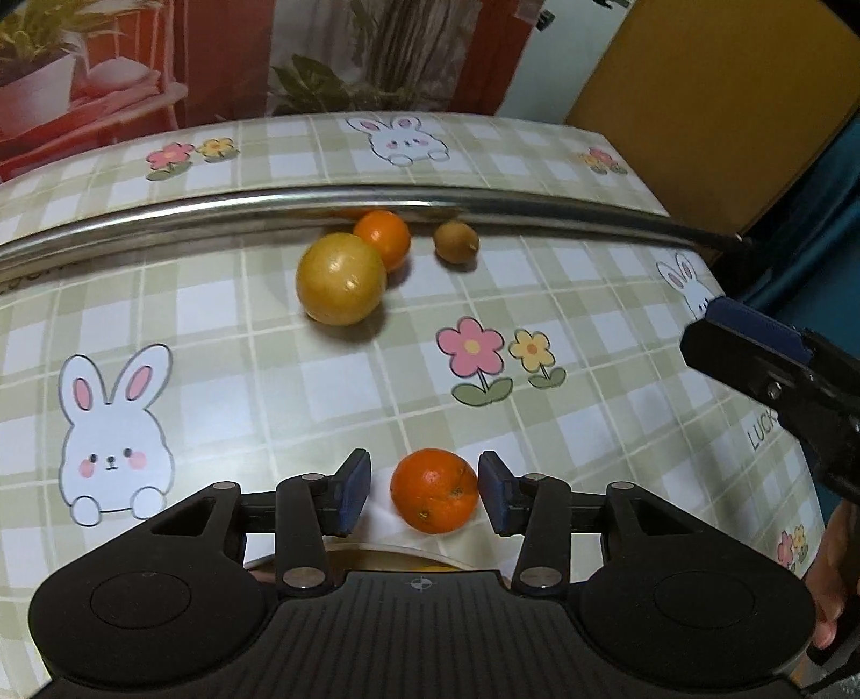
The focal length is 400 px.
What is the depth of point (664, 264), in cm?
32.6
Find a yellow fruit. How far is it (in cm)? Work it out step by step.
Position in the image: (342, 272)
Edge pixels: (307, 312), (372, 247)
Size in the image = sqrt((372 - 307)^2 + (312 - 247)^2) = 92 px
Real size ≈ 4.4 cm
Distance = focal length * real size / size in the image = 400 * 4.4 / 92 = 19.1 cm
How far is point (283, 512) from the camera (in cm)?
8.2
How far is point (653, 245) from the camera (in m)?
0.336
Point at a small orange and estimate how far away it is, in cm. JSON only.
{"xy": [383, 232], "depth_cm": 20.7}
